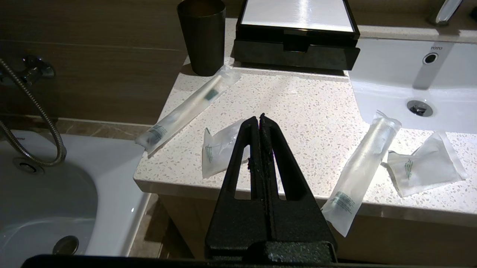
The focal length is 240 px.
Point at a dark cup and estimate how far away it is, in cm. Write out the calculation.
Pixel: (204, 48)
Edges: (184, 38), (224, 38)
Size in pixels = 224 − 184 = 40 px
Actual size ≈ 6.4 cm
Depth = focal length × actual size / size in pixels = 240 × 6.4 / 40 = 38.4 cm
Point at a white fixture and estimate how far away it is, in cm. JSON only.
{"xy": [78, 199], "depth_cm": 79.6}
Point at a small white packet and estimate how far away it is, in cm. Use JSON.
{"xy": [427, 169], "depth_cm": 29.6}
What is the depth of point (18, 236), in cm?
86.1
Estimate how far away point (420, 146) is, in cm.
31.4
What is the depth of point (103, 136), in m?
0.680
